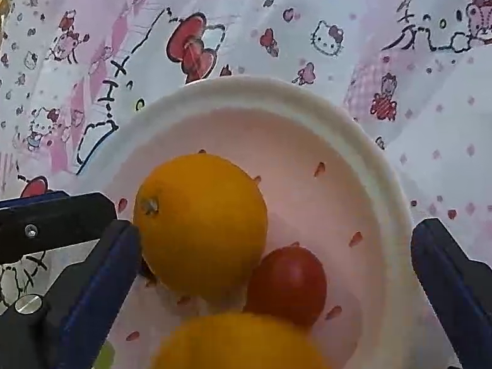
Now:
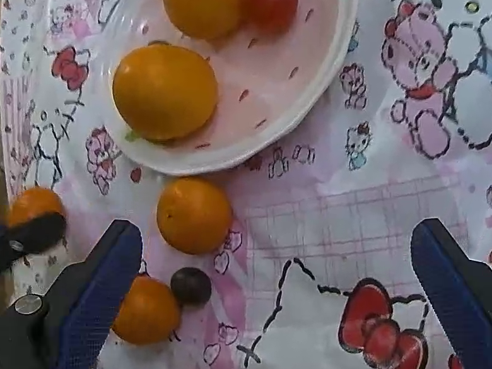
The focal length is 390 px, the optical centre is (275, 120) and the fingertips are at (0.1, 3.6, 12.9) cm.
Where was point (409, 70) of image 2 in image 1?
out of view
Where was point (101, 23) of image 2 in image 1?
[79, 160]
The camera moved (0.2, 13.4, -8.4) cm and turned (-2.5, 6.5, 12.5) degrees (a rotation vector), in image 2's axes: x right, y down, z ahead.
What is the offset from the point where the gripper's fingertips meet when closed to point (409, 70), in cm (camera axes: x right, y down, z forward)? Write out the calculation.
Same point in image 1: out of view, so can't triangulate
Estimated depth ≈ 18.3 cm
Right of the camera ≈ 6.6 cm
Down from the camera ≈ -2.5 cm
Offset = (right, down, depth) − fingertips = (6.6, -2.5, 18.3) − (0.1, 3.6, 12.9) = (6.5, -6.1, 5.4) cm
Would the fingertips close on that exact spot? no
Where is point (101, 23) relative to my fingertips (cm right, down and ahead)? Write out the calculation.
Same point in image 1: (79, 160)
Lens distortion: too large to triangulate
Estimated depth ≈ 31.2 cm
Right of the camera ≈ -15.3 cm
Down from the camera ≈ -8.6 cm
Offset = (right, down, depth) − fingertips = (-15.3, -8.6, 31.2) − (0.1, 3.6, 12.9) = (-15.4, -12.2, 18.3) cm
Would the fingertips close on that exact spot? no
